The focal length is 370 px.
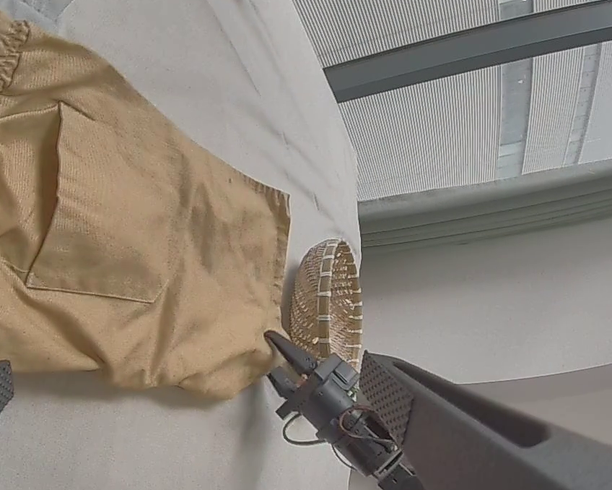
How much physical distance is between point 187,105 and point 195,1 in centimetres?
17.1

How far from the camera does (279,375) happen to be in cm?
48.6

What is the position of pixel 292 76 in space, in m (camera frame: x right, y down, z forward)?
(-0.016, -0.390, 0.833)

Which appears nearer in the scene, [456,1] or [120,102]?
[120,102]

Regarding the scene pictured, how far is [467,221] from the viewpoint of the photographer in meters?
2.02

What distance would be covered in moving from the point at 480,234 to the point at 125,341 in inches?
82.65

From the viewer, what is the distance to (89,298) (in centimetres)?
21.1

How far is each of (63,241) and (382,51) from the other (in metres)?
1.53

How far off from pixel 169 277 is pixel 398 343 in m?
1.93

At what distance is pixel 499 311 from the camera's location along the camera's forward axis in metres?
1.97

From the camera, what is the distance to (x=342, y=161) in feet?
4.42

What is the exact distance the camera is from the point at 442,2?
124.0 centimetres

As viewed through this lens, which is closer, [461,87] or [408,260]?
[461,87]

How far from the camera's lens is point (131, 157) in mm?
246

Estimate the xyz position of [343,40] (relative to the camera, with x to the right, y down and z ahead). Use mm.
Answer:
(183, -780, 1365)

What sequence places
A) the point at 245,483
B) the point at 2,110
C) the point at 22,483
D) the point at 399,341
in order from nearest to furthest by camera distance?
the point at 2,110
the point at 22,483
the point at 245,483
the point at 399,341

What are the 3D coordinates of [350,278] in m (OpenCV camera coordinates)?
(0.091, 0.068, 0.793)

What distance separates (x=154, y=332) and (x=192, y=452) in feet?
0.53

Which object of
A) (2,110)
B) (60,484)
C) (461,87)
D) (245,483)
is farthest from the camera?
(461,87)

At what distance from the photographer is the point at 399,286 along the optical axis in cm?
214.9

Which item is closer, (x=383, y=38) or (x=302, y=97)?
(x=302, y=97)

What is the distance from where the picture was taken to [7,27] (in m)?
0.12

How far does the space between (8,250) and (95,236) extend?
0.06m
